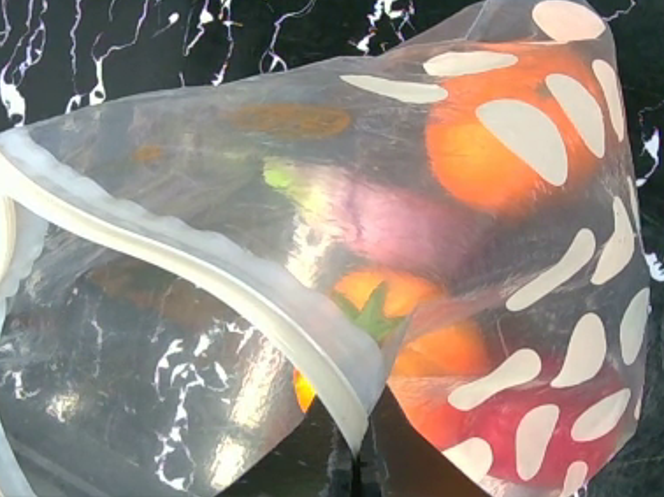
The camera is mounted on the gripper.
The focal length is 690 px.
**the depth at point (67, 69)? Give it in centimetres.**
43.8cm.

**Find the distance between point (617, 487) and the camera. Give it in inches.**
13.2in.

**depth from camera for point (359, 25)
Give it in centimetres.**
38.3cm.

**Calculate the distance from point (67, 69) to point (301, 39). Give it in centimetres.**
15.3cm.

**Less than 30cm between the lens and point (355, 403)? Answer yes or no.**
Yes.

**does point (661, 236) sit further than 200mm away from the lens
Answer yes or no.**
Yes.

